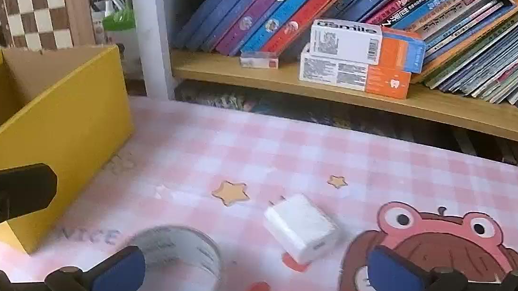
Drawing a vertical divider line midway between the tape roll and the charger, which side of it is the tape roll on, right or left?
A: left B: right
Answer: A: left
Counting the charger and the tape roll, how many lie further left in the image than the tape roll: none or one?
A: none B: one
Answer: A: none
